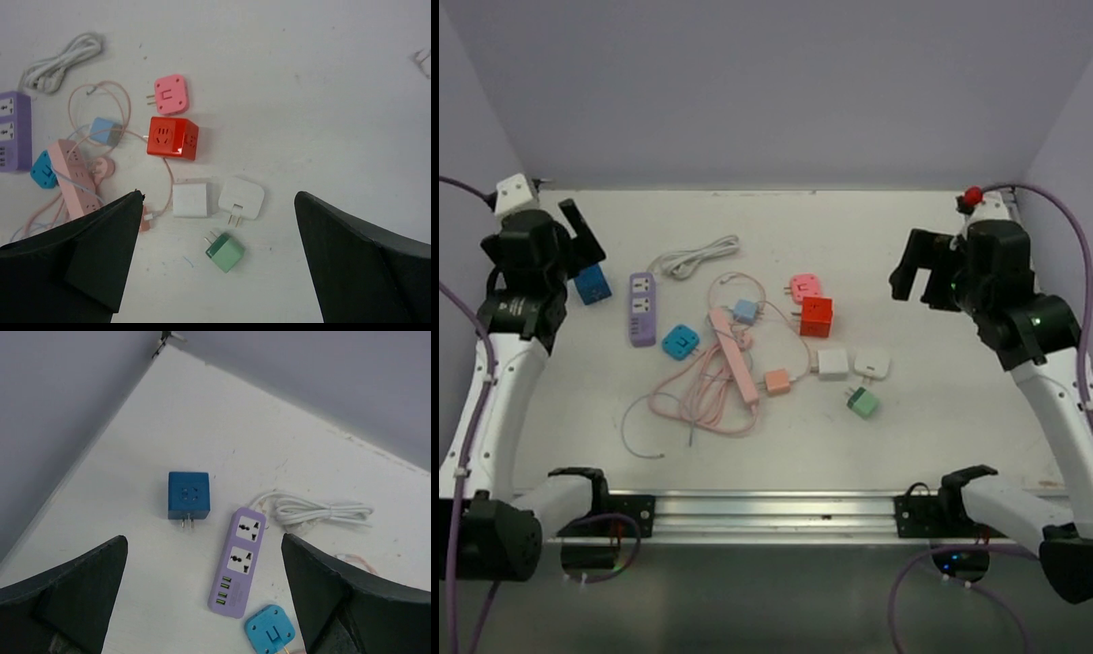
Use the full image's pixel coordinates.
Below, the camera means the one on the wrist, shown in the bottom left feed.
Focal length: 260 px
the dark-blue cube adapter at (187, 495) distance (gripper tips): 8.8in
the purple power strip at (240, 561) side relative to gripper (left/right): right
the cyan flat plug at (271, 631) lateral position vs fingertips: 3.2in to the right
